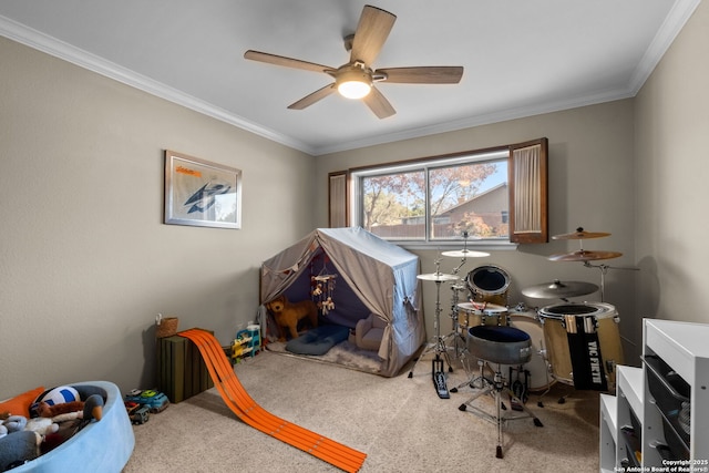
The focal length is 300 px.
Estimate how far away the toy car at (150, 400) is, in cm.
240.2
